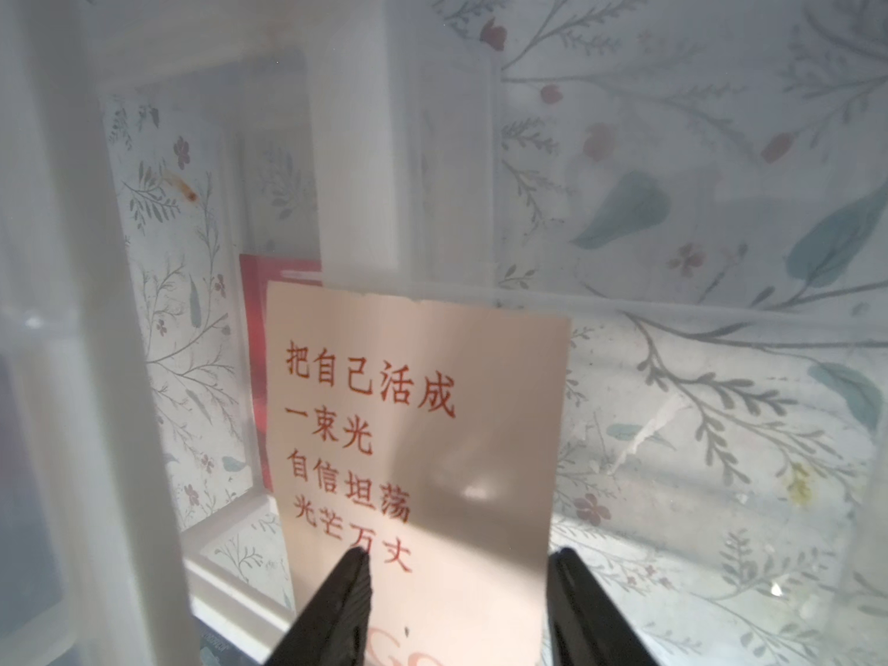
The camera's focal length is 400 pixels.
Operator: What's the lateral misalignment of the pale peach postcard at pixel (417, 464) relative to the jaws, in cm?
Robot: 1.3 centimetres left
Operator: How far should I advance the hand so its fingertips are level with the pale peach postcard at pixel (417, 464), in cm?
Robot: 1.7 centimetres
